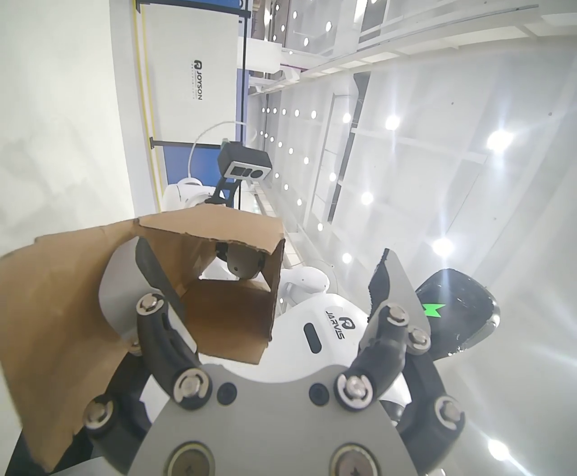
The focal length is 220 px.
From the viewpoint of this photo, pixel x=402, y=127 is 426 centimetres away.
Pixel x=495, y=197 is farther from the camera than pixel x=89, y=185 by 273 centimetres.
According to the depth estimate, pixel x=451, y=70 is 337 centimetres from the camera.
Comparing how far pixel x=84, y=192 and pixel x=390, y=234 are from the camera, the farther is pixel x=390, y=234.
